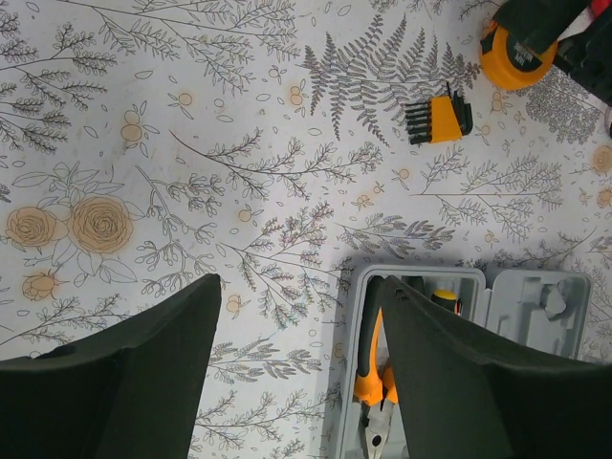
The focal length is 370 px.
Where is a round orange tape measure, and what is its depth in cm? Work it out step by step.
Location: (513, 67)
Opposite edges: (480, 50), (547, 70)
Apparent size = sqrt((547 - 480)^2 + (70 - 50)^2) = 70 px
Real size: about 5.7 cm
Depth = focal length * real size / apparent size = 370 * 5.7 / 70 = 30.1 cm
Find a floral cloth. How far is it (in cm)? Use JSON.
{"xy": [187, 139], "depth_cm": 25.6}
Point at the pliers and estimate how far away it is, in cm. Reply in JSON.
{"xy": [375, 391], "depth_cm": 29.8}
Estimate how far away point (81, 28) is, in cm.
23.0
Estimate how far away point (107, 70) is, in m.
0.24
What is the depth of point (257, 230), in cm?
27.9
